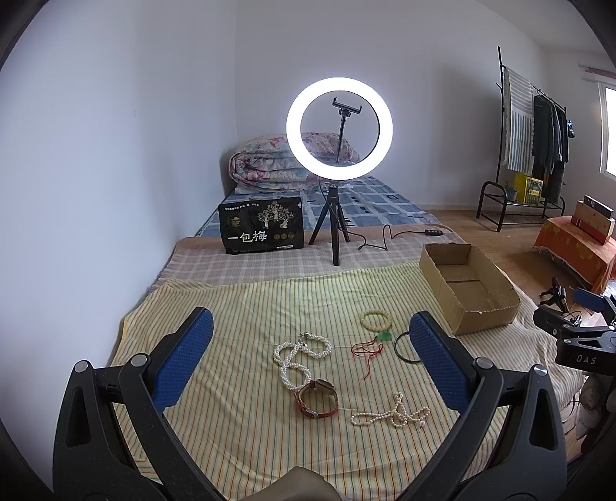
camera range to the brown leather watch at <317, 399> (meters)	0.285
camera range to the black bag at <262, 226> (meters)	0.650
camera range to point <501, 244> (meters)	1.343
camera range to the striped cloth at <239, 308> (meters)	0.454
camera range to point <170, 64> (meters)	0.507
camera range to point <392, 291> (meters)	0.496
